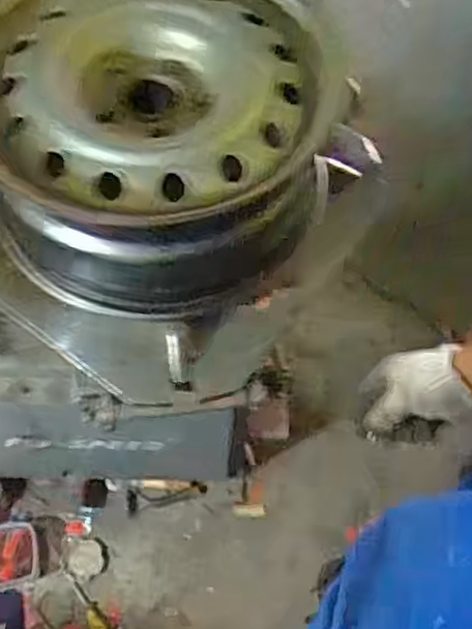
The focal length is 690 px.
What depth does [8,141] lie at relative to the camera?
71.2cm

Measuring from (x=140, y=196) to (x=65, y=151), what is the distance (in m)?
0.09

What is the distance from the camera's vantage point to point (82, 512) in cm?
140.9

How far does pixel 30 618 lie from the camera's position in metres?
1.29

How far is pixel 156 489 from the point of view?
1.43 metres

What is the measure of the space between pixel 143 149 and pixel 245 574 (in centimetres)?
96.2

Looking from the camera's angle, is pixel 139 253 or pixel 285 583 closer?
pixel 139 253

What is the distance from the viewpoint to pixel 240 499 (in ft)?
4.70

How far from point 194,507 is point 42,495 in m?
0.32

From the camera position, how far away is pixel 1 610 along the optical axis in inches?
50.51

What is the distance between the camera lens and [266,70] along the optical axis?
0.80 metres

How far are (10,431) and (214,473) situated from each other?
0.41 metres

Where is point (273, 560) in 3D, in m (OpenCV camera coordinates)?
(0.077, 0.499, 1.382)

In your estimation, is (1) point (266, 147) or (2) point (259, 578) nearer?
(1) point (266, 147)

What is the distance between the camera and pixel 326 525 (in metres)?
1.40

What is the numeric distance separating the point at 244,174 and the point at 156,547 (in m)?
0.93

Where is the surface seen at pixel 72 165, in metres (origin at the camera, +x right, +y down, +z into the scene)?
(-0.164, -0.150, 0.700)

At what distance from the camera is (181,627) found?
52.44 inches

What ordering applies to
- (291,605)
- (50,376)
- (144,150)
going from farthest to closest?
(291,605) > (50,376) > (144,150)

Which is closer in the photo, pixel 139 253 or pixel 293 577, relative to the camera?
pixel 139 253

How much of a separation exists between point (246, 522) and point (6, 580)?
0.49 m

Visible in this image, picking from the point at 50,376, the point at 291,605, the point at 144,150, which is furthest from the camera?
the point at 291,605

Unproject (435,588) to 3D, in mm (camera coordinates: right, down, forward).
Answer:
(113, 156, 391)
